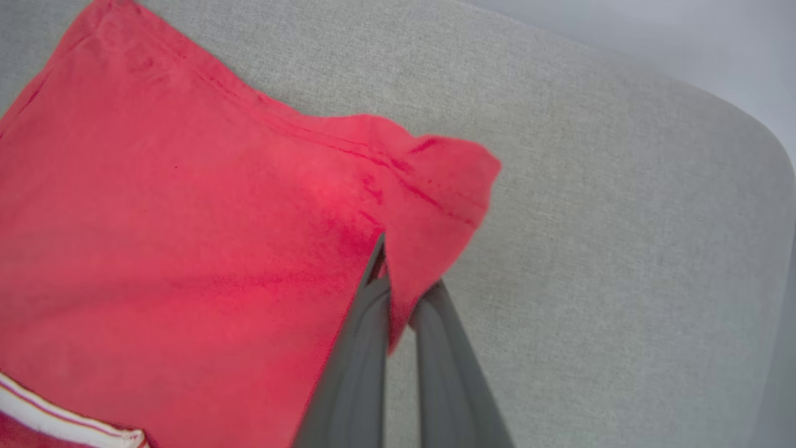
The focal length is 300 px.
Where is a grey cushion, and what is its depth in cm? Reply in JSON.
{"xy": [614, 279], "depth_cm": 23.2}
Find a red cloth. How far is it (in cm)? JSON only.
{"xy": [200, 204], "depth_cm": 20.0}
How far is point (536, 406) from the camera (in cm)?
22.2
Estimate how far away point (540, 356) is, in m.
0.22
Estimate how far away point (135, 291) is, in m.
0.19
